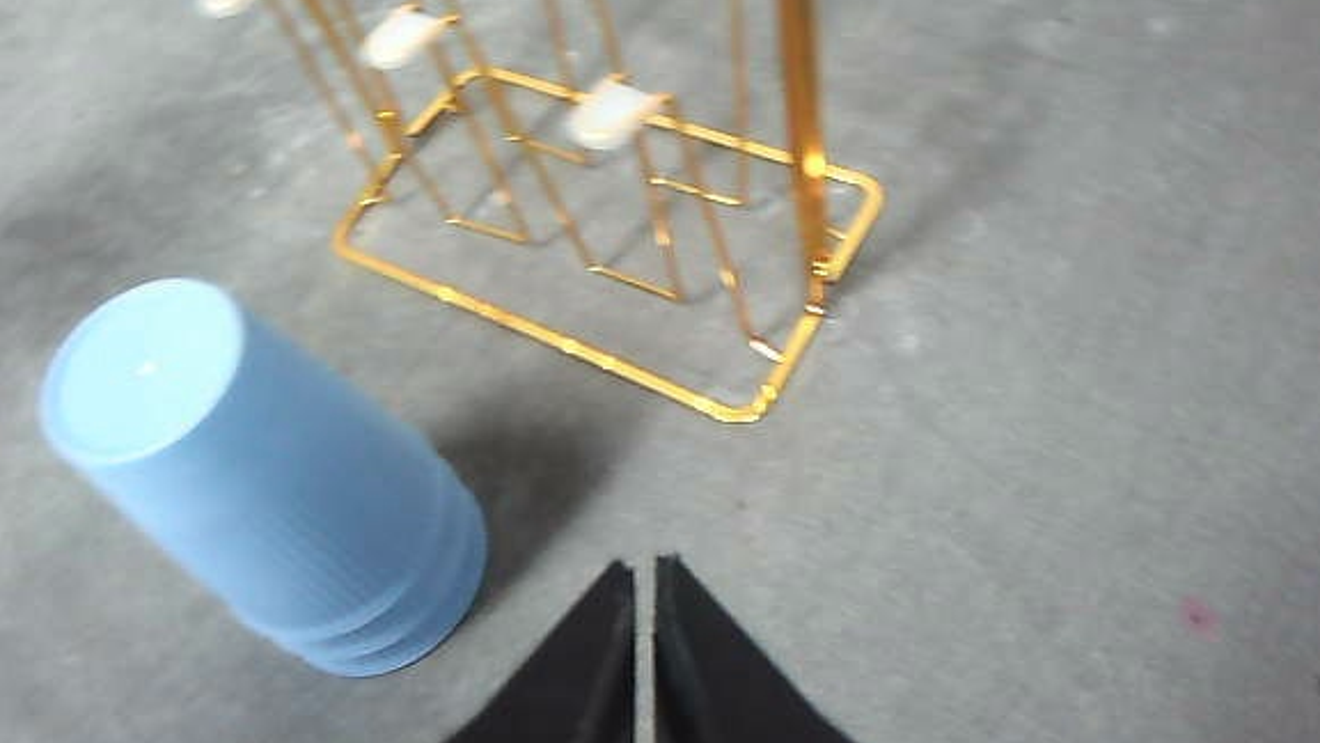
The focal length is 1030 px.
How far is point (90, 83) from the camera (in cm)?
59.8
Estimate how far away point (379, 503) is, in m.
0.32
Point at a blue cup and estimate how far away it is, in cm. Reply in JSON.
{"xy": [292, 496], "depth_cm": 29.4}
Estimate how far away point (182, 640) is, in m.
0.39
